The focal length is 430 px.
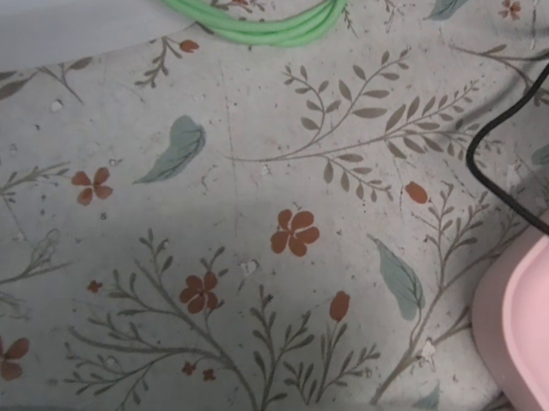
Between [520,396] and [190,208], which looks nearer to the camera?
[520,396]

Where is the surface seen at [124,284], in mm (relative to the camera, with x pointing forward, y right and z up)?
(158, -46, -24)

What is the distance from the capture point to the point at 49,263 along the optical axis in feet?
0.53

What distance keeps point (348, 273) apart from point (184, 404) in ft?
0.21

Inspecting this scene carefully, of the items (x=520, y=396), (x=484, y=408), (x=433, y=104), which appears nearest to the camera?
(x=520, y=396)

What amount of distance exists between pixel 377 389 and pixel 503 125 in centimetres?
10.9

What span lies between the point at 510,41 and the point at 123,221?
0.17 metres

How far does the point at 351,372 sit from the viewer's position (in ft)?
0.48

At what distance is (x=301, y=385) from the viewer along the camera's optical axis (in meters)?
0.15

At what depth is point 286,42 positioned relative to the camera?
170 mm

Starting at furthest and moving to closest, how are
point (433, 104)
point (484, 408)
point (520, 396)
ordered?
point (433, 104) > point (484, 408) > point (520, 396)

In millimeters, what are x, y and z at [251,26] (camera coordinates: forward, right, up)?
(162, -6, 60)

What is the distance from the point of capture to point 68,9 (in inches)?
5.97

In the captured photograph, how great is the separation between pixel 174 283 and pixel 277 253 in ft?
0.11

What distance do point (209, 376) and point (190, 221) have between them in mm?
49

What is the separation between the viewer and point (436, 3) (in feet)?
0.57

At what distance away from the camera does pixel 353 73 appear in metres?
0.17

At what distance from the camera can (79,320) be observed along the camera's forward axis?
15.7 centimetres

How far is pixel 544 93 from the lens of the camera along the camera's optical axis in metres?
0.16

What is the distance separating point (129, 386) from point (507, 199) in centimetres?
13.4

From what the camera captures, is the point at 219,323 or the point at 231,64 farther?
the point at 231,64

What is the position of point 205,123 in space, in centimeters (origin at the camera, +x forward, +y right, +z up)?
(16.9, -2.3, 2.8)
